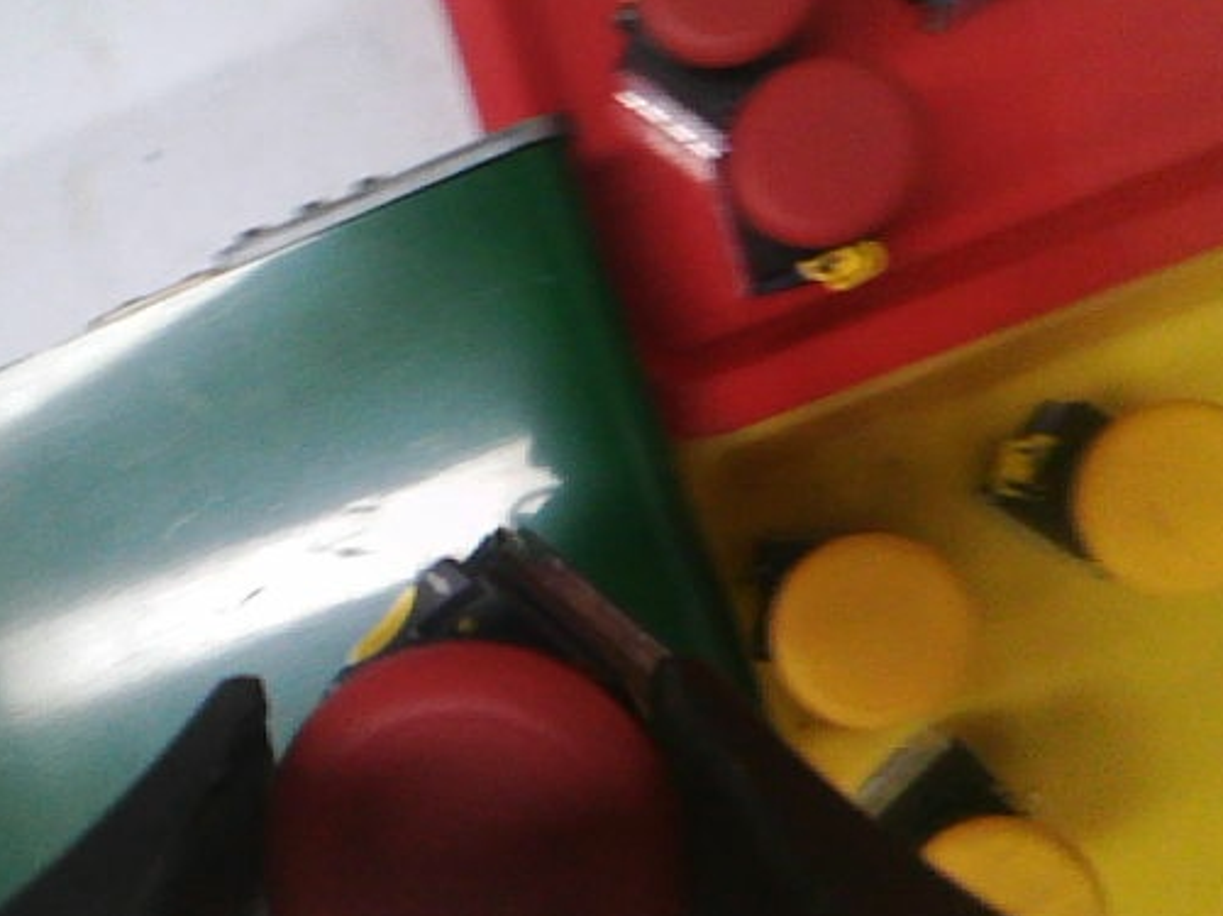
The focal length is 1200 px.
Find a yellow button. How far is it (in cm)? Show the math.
Pixel: (875, 621)
Edges: (770, 630), (975, 630)
Span in pixels = 975 - 770 = 205 px
Real span ≈ 3.9 cm
Depth = focal length · real span / span in pixels = 1200 · 3.9 / 205 = 22.8 cm
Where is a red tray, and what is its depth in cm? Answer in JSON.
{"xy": [1080, 98], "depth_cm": 30.5}
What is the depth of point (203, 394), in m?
0.265
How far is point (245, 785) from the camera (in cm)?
9.6
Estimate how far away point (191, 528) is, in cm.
26.5
